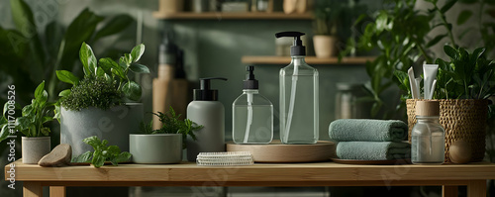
Measured in 3D, the distance from the stacked towel at pixel (x=369, y=139) to the grey ceramic pot at pixel (x=100, y=126) is 0.6 m.
Side to side, the width of the woven basket is about 0.2 m.
Comparing the real dimensions of the round wooden tray and the grey ceramic pot at pixel (x=100, y=126), the bigger is the round wooden tray.
The direct distance between the woven basket at pixel (x=458, y=123) and the glass soap dispenser at pixel (x=298, y=96) works out to 0.3 m.
